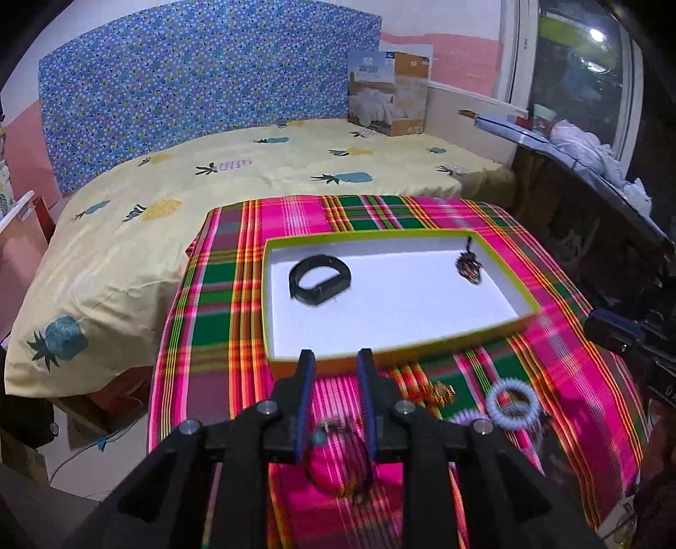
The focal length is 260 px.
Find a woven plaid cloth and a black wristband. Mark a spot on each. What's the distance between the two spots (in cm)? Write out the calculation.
Woven plaid cloth: at (212, 370), depth ~ 19.2 cm
Black wristband: at (329, 288), depth ~ 25.1 cm
Gap across the image ~ 11.9 cm
Depth gap = 25.1 - 19.2 = 5.9 cm
Distance = sqrt(gap across the image**2 + depth gap**2) = sqrt(11.9**2 + 5.9**2) = 13.3 cm
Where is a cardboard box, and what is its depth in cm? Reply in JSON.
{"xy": [388, 82], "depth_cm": 101.4}
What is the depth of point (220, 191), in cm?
60.2
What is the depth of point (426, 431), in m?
0.07
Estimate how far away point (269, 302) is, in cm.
24.2
